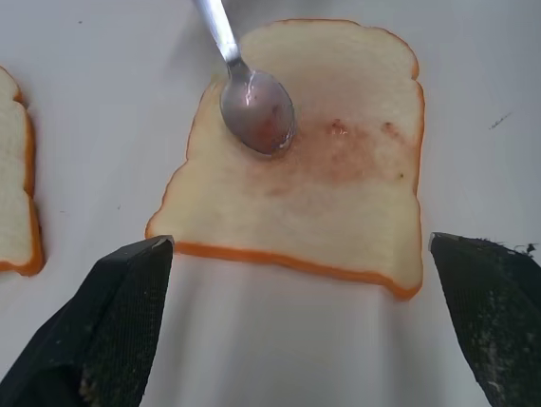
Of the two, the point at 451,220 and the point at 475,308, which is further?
the point at 451,220

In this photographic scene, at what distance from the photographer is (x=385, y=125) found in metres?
0.17

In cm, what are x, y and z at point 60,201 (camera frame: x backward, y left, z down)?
(-18.3, 10.3, -0.1)

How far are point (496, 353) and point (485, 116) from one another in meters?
0.14

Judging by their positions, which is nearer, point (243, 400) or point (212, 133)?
point (243, 400)

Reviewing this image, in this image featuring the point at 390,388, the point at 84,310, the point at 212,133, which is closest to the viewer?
the point at 84,310

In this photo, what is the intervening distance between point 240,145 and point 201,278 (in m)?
0.06

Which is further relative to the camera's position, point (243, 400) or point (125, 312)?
point (243, 400)

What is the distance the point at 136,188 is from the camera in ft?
0.59

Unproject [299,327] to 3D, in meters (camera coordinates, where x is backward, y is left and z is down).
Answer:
(-0.140, -0.011, 0.047)

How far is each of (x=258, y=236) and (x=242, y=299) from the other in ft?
0.08

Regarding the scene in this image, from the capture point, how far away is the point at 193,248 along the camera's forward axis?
0.15 meters

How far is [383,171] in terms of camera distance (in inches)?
6.23

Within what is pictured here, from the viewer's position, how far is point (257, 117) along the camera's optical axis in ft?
0.49

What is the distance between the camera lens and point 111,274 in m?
0.07

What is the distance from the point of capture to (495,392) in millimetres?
73

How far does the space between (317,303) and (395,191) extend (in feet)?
0.18

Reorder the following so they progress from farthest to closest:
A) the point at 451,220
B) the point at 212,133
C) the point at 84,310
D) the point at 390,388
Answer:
the point at 212,133
the point at 451,220
the point at 390,388
the point at 84,310

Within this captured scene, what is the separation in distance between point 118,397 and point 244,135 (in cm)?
10.9

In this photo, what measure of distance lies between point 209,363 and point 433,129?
14.1 centimetres

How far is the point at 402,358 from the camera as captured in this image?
0.13 metres

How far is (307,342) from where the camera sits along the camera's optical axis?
0.14 metres

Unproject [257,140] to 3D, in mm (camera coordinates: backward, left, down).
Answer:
(-155, 5, -26)
